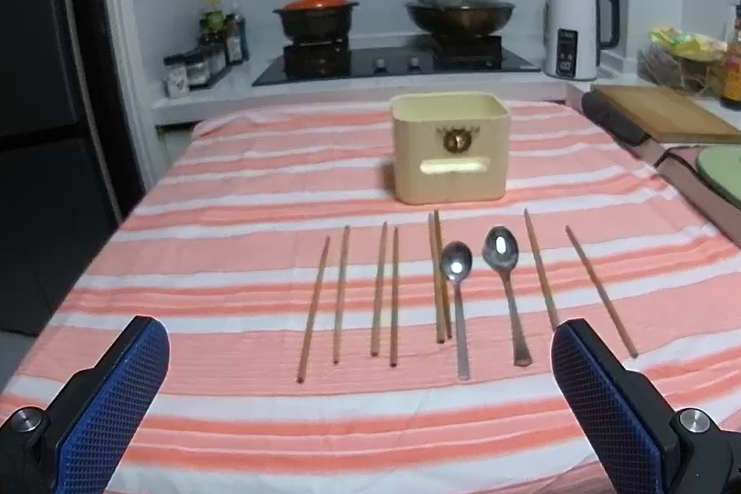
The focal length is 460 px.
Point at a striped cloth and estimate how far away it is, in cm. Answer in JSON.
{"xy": [371, 452], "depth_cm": 29.8}
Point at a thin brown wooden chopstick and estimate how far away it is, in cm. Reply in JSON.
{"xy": [532, 237], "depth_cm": 54.0}
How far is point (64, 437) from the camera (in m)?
0.061
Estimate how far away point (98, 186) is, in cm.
107.8
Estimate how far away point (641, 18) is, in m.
1.008
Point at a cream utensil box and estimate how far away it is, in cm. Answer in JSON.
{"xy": [450, 137], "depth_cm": 59.3}
